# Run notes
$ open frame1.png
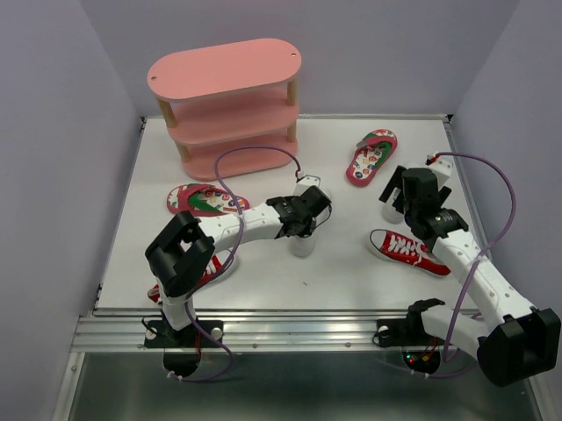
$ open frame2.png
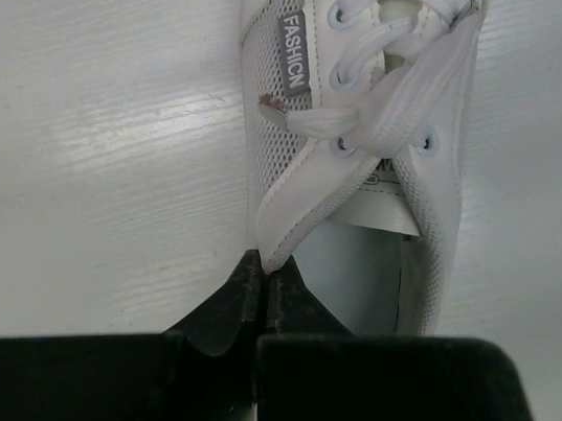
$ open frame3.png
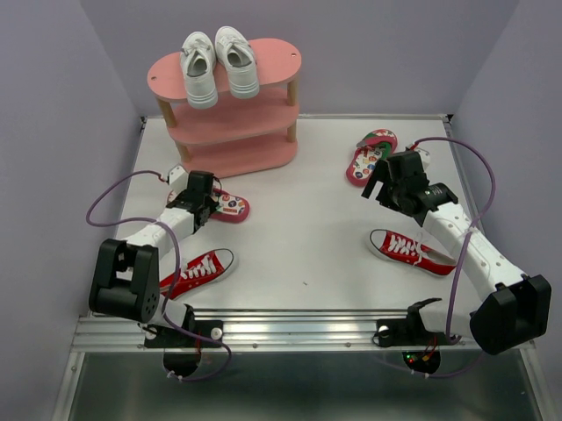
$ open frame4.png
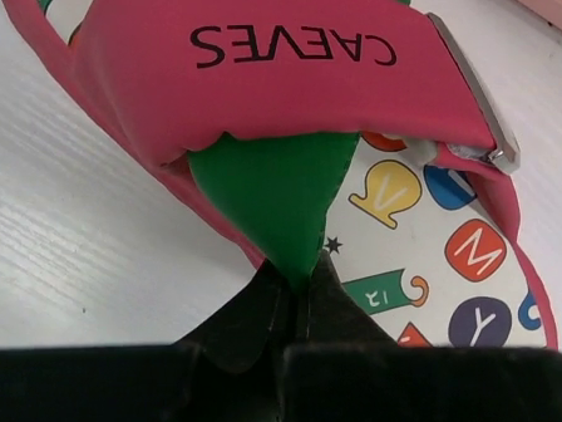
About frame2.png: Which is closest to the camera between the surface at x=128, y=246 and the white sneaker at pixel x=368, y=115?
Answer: the white sneaker at pixel x=368, y=115
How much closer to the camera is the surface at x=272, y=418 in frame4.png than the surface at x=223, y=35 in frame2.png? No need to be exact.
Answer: 0.12 m
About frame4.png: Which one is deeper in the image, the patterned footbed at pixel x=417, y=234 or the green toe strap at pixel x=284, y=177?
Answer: the patterned footbed
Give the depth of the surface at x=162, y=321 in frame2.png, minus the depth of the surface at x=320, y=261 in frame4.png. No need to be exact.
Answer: 0.09 m
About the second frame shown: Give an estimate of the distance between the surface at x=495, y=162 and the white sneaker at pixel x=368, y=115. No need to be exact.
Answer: 0.12 m
